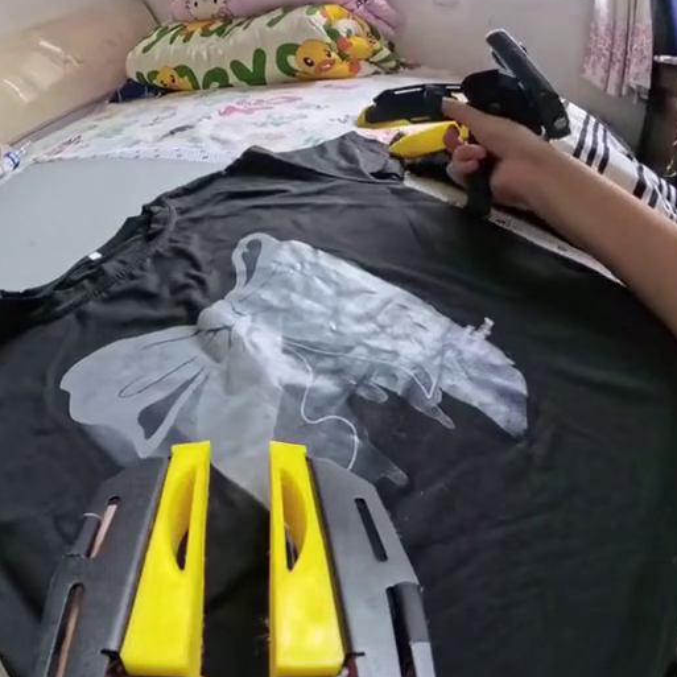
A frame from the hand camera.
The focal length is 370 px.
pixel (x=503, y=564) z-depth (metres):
0.25
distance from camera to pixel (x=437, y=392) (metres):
0.37
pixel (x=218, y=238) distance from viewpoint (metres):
0.56
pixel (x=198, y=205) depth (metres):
0.65
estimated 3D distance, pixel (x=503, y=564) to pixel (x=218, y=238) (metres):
0.56
